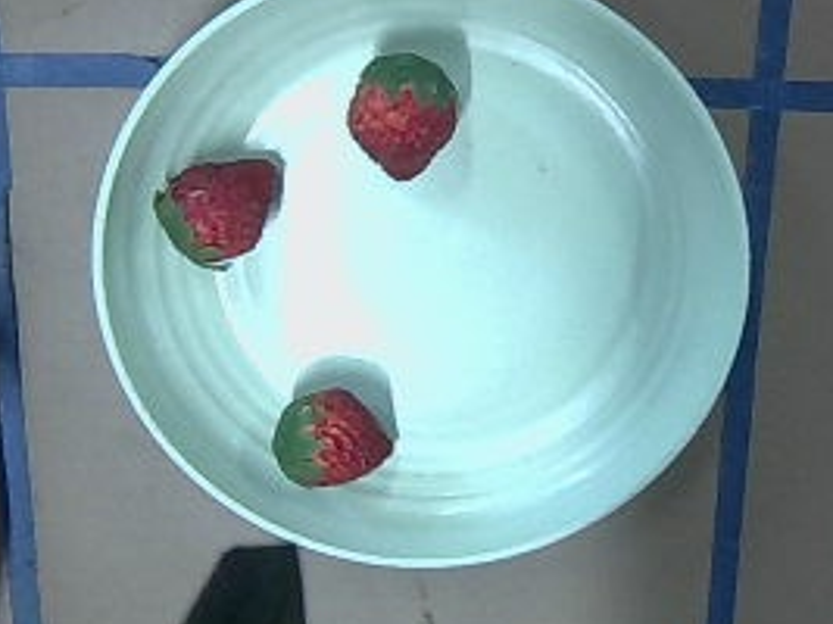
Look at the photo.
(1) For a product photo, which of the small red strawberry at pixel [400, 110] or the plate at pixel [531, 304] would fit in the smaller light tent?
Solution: the small red strawberry
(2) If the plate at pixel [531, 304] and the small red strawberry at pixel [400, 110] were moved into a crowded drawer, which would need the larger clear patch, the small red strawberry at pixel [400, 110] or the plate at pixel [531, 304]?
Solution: the plate
